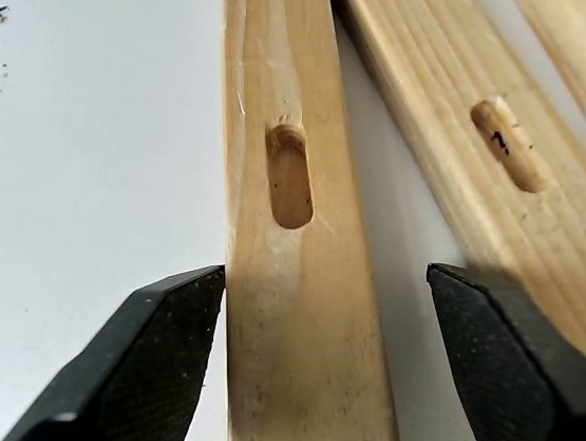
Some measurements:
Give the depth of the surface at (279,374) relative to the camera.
0.074 m
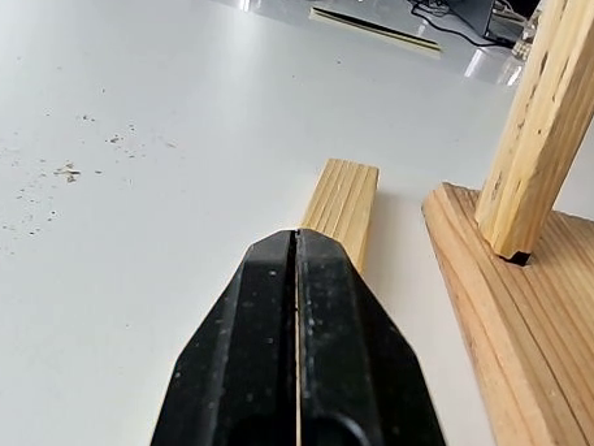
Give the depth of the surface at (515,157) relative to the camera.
0.191 m
